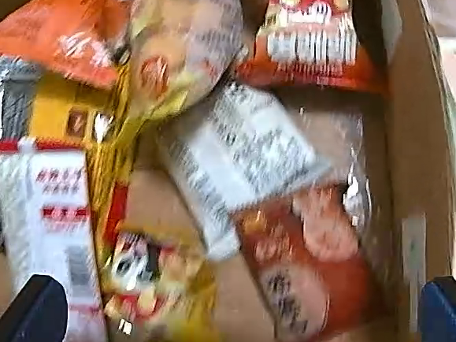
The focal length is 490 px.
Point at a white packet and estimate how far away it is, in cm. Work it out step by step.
Pixel: (237, 151)
Endpoints: (185, 200), (291, 118)
Size in the image = √((291 - 185)² + (200 - 118)²) = 134 px
Physical size ≈ 8.0 cm
Depth = focal length × physical size / size in the image = 490 × 8.0 / 134 = 29.3 cm
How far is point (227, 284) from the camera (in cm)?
29.3
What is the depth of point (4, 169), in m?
0.270
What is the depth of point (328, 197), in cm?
27.5
